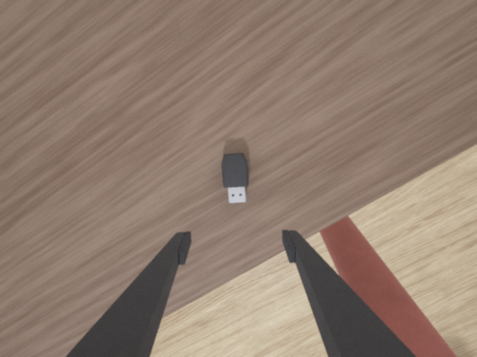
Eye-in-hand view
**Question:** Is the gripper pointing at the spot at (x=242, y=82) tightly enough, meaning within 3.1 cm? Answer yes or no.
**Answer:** no

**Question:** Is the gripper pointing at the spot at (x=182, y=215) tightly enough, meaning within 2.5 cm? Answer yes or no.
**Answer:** no

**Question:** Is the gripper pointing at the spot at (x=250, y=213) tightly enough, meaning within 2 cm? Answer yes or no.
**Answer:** no

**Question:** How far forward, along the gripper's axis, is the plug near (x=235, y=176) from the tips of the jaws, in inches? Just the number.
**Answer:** 3.8

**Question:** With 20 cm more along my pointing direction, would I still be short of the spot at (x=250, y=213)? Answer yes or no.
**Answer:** no

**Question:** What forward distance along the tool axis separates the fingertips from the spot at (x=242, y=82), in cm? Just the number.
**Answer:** 10.6

